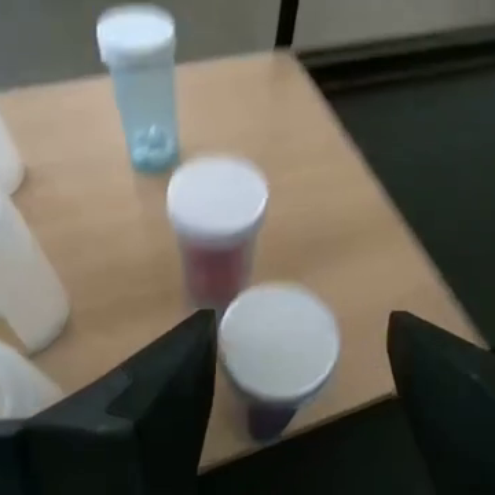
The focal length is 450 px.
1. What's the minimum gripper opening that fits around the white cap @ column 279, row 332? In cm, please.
2.6 centimeters
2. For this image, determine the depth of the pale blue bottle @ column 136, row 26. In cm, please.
15.4 centimeters
